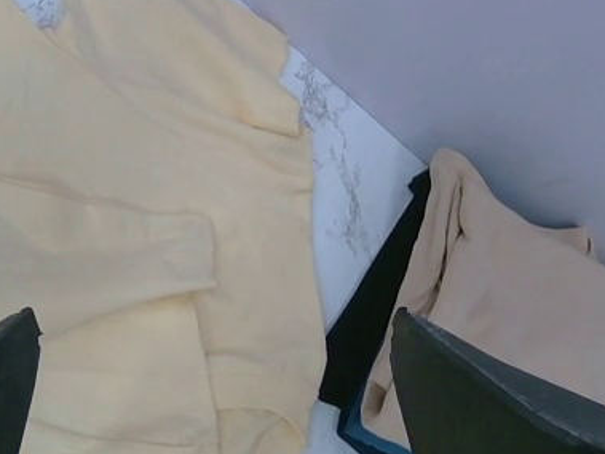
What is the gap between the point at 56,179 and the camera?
1.309 feet

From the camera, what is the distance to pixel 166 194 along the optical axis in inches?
17.41

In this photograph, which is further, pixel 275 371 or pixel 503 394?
pixel 275 371

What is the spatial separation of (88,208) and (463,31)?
11.54 inches

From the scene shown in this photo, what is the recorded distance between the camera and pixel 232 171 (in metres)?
0.48

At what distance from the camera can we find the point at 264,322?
0.46m

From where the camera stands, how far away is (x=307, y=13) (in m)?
0.51

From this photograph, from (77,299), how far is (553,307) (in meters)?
0.36

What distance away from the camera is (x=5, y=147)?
0.39m

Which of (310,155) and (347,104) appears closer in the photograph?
(310,155)

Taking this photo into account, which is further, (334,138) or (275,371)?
(334,138)

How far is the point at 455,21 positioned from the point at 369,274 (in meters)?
0.20

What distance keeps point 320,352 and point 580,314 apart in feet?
0.72

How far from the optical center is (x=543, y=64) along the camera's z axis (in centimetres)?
46.1

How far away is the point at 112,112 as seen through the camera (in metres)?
0.43

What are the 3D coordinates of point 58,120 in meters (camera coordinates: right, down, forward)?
(-0.167, -0.073, 0.410)

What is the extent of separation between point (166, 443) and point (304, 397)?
0.10 m

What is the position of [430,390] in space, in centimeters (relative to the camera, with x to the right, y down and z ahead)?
(2.5, 3.2, 12.7)

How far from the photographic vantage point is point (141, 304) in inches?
16.15

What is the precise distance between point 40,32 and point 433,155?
1.042 feet

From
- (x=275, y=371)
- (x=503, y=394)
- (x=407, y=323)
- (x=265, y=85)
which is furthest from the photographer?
(x=265, y=85)

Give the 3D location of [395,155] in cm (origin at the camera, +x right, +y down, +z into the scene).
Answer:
(8.1, -6.3, 57.7)

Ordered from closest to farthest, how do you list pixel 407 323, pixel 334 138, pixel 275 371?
pixel 407 323 < pixel 275 371 < pixel 334 138
